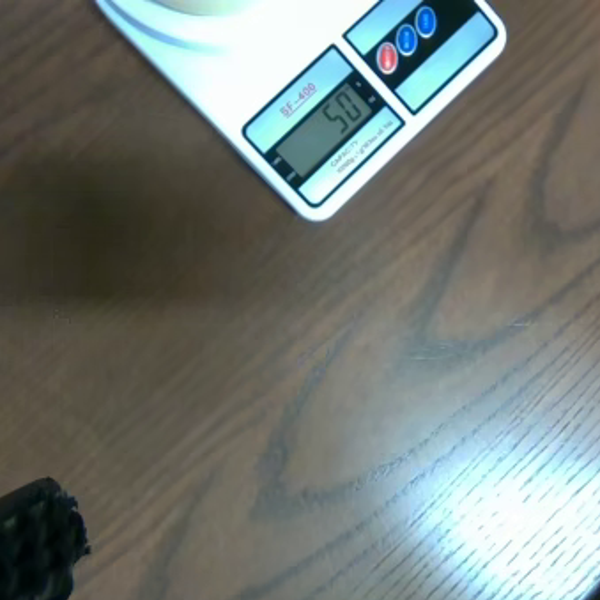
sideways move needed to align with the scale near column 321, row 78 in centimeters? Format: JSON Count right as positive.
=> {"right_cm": -1.9}
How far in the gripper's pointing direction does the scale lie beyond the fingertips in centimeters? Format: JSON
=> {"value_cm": 25.0}
